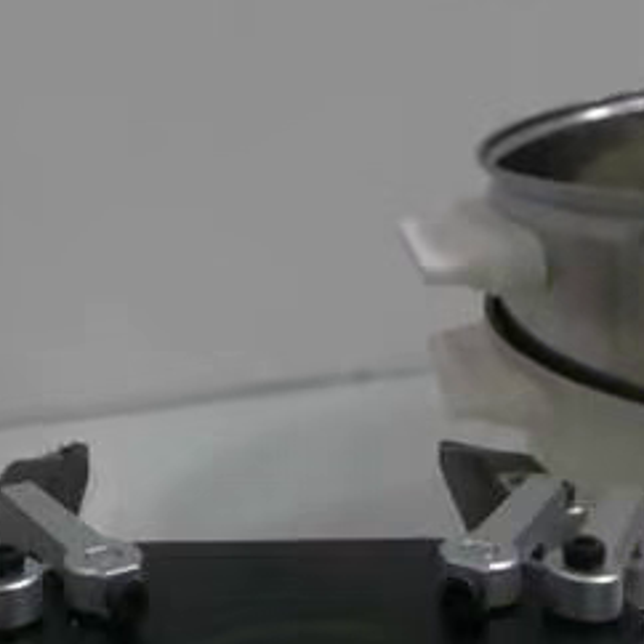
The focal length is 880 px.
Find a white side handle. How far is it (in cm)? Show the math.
Pixel: (475, 248)
Opposite edges: (408, 247), (541, 247)
Apparent size = 541 - 408 = 133 px
True size ~ 5.3 cm
Depth = focal length * true size / apparent size = 880 * 5.3 / 133 = 35.1 cm
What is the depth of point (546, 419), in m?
0.33
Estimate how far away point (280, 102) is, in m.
0.66
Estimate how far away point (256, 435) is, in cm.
64.7
